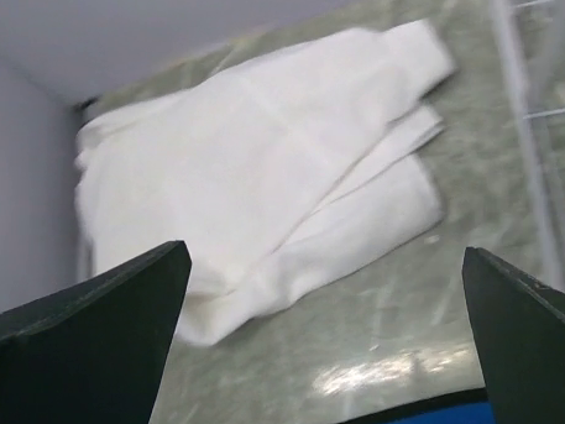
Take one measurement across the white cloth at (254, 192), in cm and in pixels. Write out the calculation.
Real size: about 32.1 cm
Endpoints: (93, 253), (435, 125)
Apparent size = sqrt((435 - 93)^2 + (253 - 125)^2) = 365 px
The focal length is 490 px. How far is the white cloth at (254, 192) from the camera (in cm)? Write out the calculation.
Depth = focal length * real size / apparent size = 490 * 32.1 / 365 = 43.1 cm
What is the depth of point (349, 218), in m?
0.389
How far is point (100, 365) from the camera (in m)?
0.097
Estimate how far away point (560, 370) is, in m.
0.082
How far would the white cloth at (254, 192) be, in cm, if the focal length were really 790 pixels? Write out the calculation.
Depth = focal length * real size / apparent size = 790 * 32.1 / 365 = 69.5 cm
